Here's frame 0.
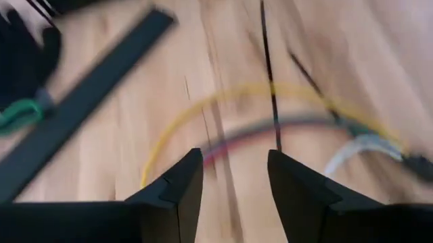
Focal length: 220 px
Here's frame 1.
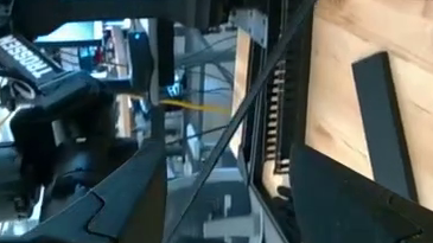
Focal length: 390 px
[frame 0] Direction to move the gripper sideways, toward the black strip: left.
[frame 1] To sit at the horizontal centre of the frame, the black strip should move left.
